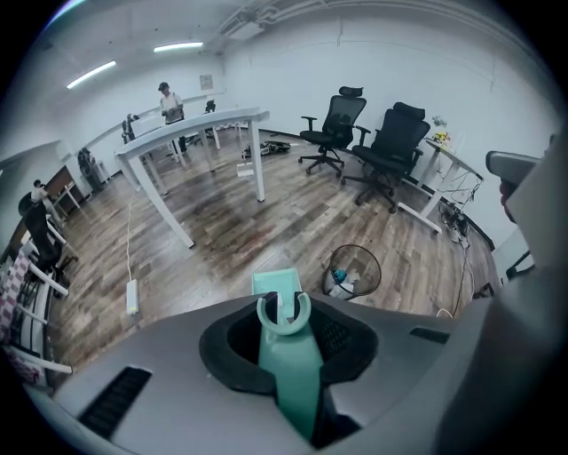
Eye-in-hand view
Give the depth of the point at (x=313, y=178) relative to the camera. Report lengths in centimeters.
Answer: 152.9 cm.
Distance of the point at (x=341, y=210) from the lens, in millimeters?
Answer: 1143 mm.
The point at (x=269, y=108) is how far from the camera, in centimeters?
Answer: 289.1 cm.
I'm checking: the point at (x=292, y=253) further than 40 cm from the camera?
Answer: Yes.
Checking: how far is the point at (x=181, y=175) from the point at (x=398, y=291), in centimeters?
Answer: 281.5 cm.
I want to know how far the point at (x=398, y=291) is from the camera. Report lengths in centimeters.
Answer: 65.5 cm.
